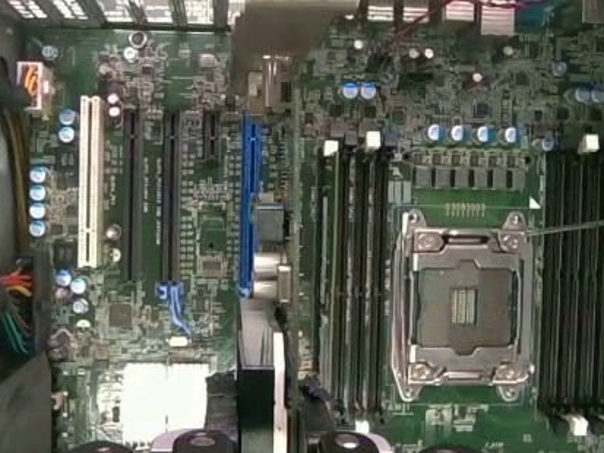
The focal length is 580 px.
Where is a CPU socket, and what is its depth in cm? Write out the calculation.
Position in the image: (464, 279)
Opposite edges: (460, 384), (463, 228)
Size in the image = √((463 - 460)² + (384 - 228)²) = 156 px
Real size ≈ 8.4 cm
Distance = focal length · real size / size in the image = 580 · 8.4 / 156 = 31.2 cm
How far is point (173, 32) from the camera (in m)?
0.301
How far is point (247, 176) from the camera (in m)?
0.300
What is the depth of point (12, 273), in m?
0.269
